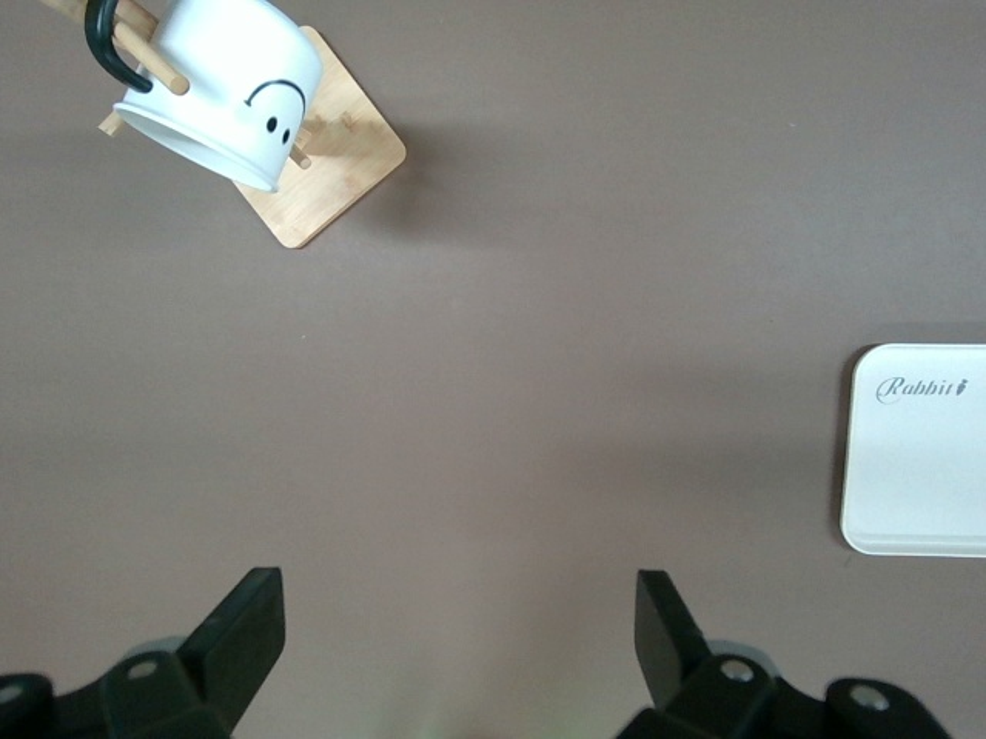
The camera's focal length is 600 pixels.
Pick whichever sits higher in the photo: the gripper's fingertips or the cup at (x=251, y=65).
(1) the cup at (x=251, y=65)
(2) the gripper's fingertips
(1)
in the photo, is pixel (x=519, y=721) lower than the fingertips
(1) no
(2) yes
(2)
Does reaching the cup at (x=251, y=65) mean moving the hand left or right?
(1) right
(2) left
(2)
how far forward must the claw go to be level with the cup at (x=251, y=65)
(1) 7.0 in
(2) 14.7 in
(1)
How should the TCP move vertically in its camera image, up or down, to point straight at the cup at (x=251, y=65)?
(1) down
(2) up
(2)
